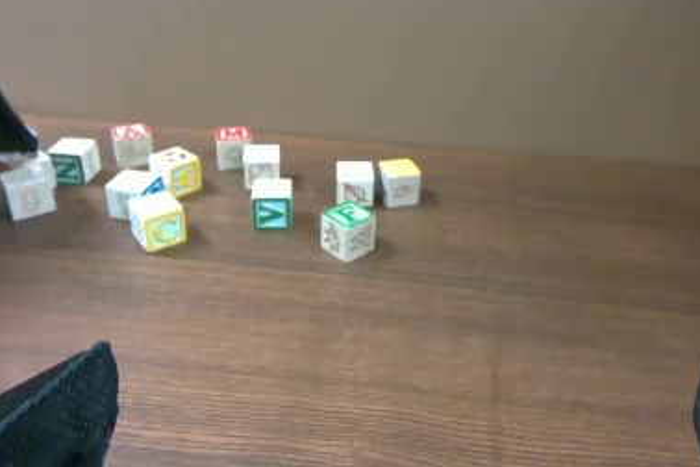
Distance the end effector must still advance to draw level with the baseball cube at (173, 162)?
Estimated 37.6 centimeters.
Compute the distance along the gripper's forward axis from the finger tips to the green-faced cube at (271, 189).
The green-faced cube at (271, 189) is 34.6 centimeters ahead.
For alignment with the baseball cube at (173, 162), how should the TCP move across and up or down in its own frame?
The in-plane displacement from the gripper axis to the baseball cube at (173, 162) amounts to 19.5 centimeters to the left and 13.4 centimeters down.
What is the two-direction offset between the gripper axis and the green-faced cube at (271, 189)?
Go 10.8 centimeters to the left and 14.4 centimeters down.
